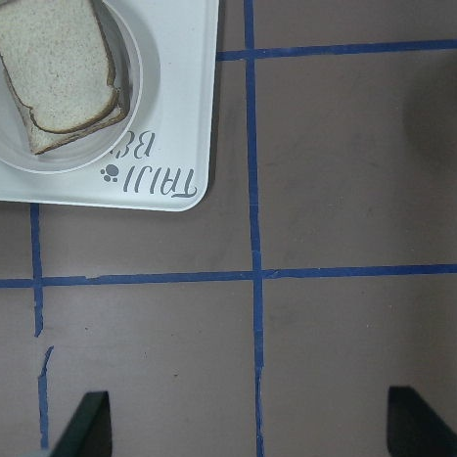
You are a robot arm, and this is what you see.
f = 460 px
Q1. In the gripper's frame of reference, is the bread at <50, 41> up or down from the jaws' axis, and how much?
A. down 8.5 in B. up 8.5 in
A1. B

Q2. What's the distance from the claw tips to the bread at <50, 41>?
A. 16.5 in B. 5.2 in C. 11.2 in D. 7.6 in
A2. A

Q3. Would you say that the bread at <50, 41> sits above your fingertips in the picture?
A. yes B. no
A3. A

